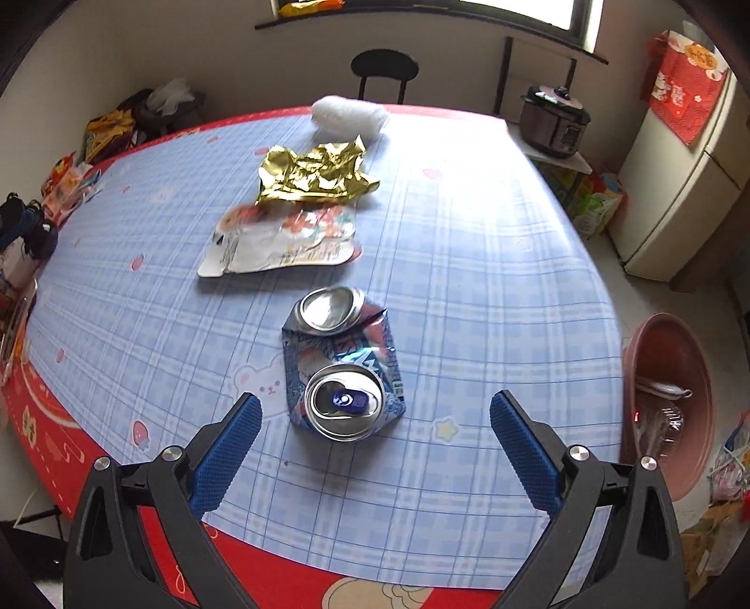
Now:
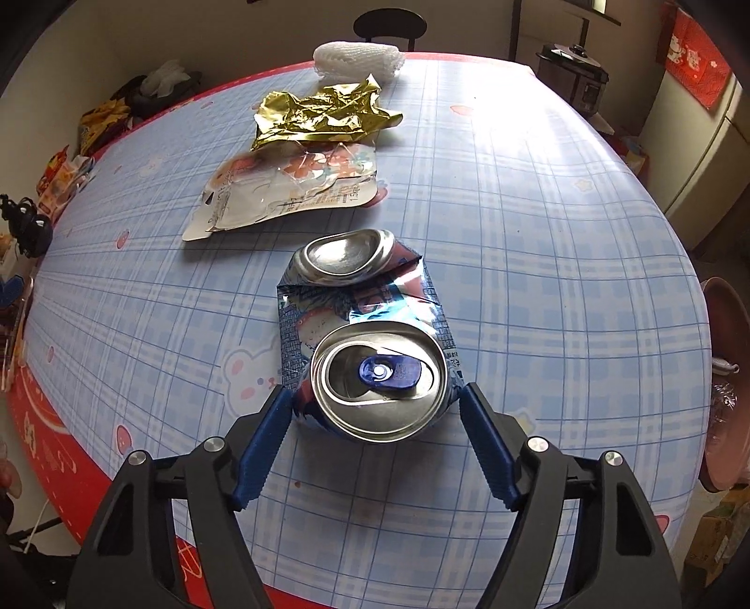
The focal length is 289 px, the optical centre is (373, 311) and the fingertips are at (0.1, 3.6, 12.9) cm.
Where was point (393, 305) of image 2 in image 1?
[361, 350]
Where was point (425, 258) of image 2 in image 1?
[386, 307]
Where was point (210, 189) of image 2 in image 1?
[220, 231]
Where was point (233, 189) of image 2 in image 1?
[241, 237]
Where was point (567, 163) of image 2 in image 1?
[515, 223]
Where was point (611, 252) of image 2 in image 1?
[535, 301]
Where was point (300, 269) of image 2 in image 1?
[297, 321]
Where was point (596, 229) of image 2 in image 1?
[526, 282]
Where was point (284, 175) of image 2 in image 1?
[282, 230]
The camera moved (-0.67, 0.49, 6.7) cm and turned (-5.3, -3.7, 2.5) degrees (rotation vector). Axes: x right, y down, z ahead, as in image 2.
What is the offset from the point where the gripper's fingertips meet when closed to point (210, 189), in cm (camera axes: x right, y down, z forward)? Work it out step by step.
Match in image 1: (220, 231)
Lens distortion: too large to triangulate
Depth by eye: about 22.4 cm
Right of the camera: about -15.4 cm
Down from the camera: about -11.6 cm
From the fingertips = (right, down, depth) - fingertips = (-15.4, -11.6, 22.4) - (0.1, 3.6, 12.9) = (-15.5, -15.2, 9.5) cm
Would closing now pinch that exact spot? no
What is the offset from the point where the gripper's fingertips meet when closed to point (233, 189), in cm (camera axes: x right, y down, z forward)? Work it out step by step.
Match in image 1: (241, 237)
Lens distortion: too large to triangulate
Depth by eye: about 20.6 cm
Right of the camera: about -11.7 cm
Down from the camera: about -10.2 cm
From the fingertips = (right, down, depth) - fingertips = (-11.7, -10.2, 20.6) - (0.1, 3.6, 12.9) = (-11.8, -13.8, 7.7) cm
Would closing now pinch that exact spot? no
